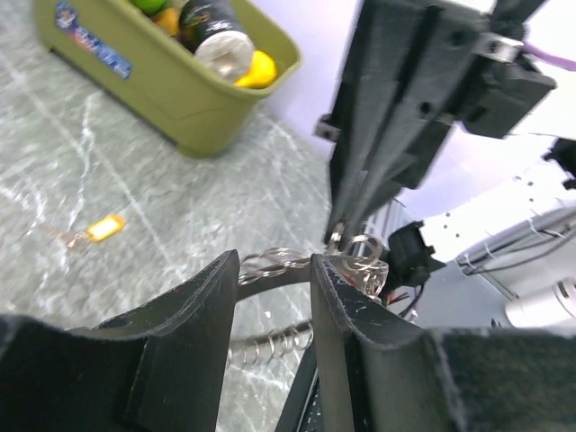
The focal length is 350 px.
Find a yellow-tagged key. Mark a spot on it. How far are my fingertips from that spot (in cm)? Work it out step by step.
Where the fingertips would meet: at (272, 260), depth ≈ 14.9 cm
Yellow-tagged key: at (106, 227), depth ≈ 43.6 cm
Ahead = object depth − fingertip depth = 43.6 − 14.9 = 28.7 cm
Right of the fingertips ≈ -21.8 cm
Down from the fingertips ≈ -0.7 cm
Total distance = √(ahead² + right² + down²) = √(28.7² + (-21.8)² + (-0.7)²) = 36.0 cm
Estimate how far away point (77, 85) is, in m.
0.533
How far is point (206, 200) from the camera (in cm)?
55.0
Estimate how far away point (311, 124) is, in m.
0.824
